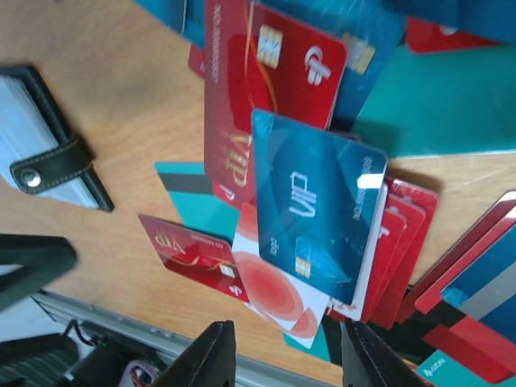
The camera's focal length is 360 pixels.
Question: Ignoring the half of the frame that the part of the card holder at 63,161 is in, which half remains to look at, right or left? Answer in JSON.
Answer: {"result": "right"}

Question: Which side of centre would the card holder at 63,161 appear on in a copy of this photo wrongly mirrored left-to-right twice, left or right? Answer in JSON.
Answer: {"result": "left"}

